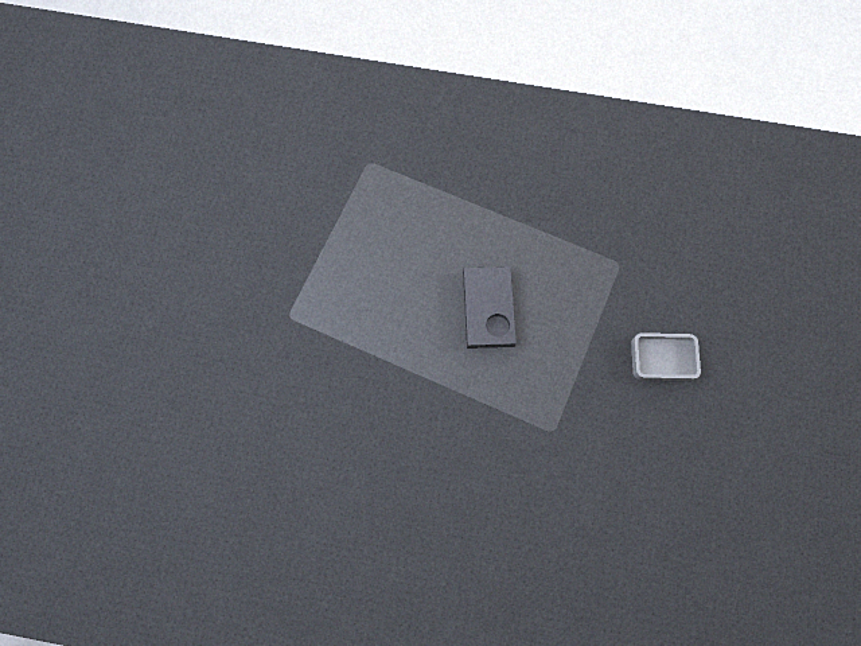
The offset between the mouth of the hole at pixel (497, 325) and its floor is 1 cm.
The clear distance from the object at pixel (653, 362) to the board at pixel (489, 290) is 14 cm.
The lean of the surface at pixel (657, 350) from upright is 90°.
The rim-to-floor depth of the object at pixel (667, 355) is 1 cm.
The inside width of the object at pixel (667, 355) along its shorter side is 5 cm.
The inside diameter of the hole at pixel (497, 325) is 3 cm.
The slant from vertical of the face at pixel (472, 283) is 90°.
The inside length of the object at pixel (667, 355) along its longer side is 7 cm.
